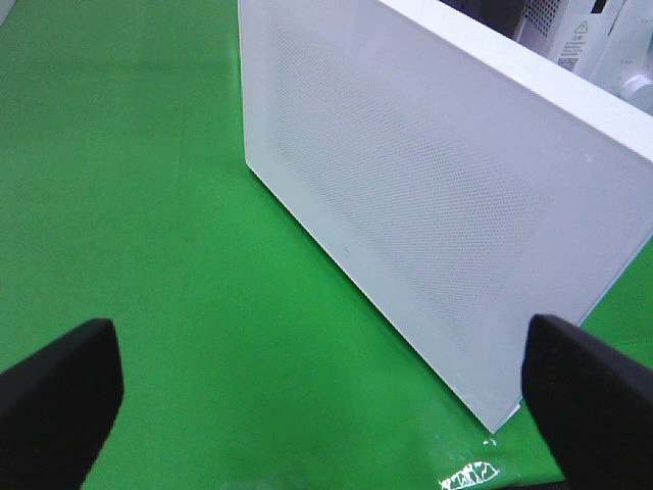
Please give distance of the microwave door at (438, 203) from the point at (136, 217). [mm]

325 mm

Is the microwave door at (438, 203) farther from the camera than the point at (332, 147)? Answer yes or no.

no

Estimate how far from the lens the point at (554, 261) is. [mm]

235 mm

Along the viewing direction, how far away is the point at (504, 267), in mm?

264 mm

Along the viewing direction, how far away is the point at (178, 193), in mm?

519 mm

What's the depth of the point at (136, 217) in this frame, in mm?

495 mm

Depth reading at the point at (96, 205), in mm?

505 mm

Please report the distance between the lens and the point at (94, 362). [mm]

107 mm

